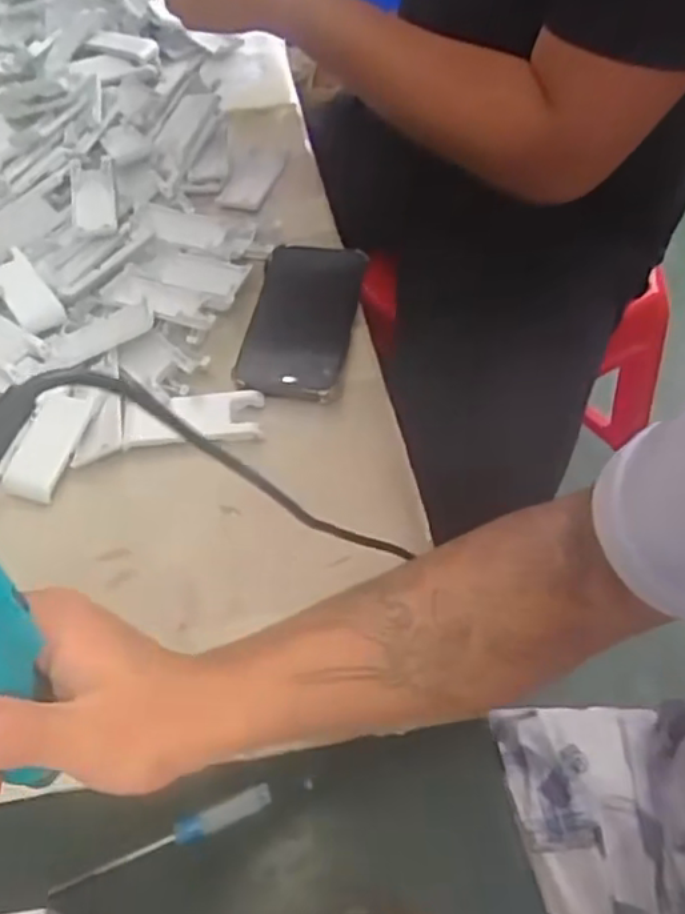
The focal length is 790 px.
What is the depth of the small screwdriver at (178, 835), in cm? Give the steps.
Edges: (50, 897), (271, 791)
Actual size across the view ~ 12.7 cm
Apparent size = sqrt((271 - 50)**2 + (897 - 791)**2) = 245 px
Depth = focal length * actual size / apparent size = 790 * 12.7 / 245 = 41.0 cm
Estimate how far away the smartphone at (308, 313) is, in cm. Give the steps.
Edges: (319, 247), (281, 398)
Actual size across the view ~ 12.3 cm
Apparent size = sqrt((319 - 281)**2 + (398 - 247)**2) = 156 px
Depth = focal length * actual size / apparent size = 790 * 12.3 / 156 = 62.3 cm
